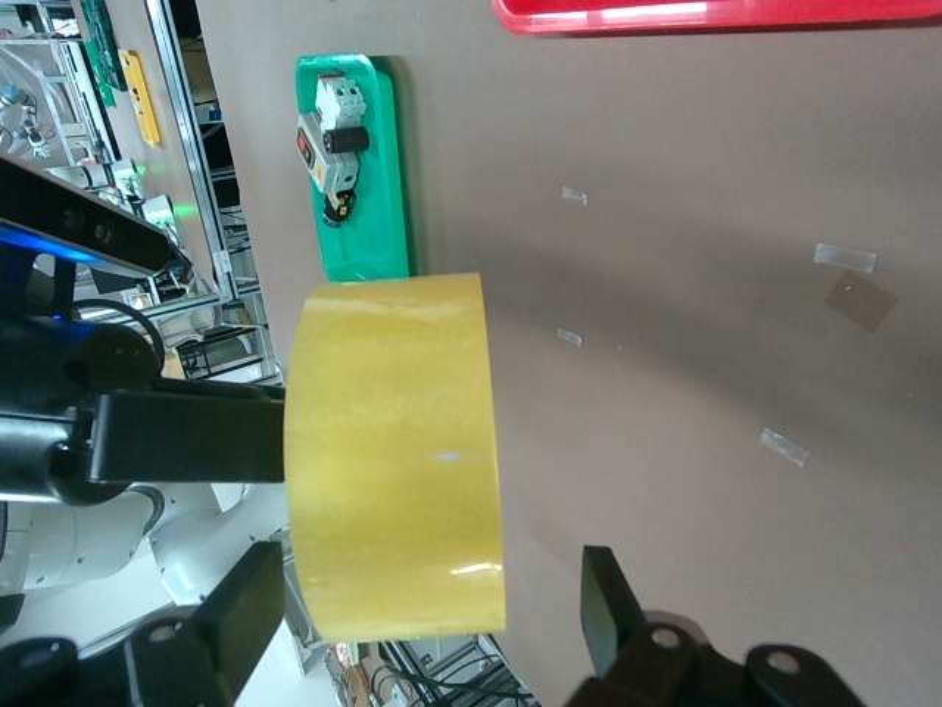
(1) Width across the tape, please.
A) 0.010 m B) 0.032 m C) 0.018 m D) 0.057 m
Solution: D
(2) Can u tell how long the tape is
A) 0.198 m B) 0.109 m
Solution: B
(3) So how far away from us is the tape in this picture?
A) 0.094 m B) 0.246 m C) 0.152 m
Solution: C
